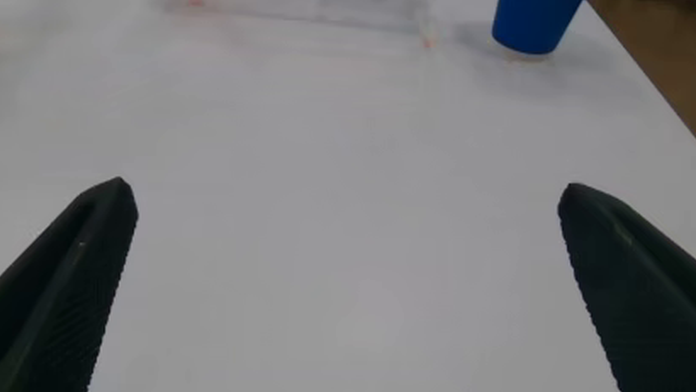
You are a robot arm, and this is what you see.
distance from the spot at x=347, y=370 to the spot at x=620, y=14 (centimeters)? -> About 280 centimeters
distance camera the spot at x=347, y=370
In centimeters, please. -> About 35 centimeters
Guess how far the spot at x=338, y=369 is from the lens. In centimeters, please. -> About 35 centimeters
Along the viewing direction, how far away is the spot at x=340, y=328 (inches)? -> About 15 inches
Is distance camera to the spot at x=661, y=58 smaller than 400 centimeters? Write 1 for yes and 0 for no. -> 1
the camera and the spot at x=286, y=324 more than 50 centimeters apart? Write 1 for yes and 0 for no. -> 0
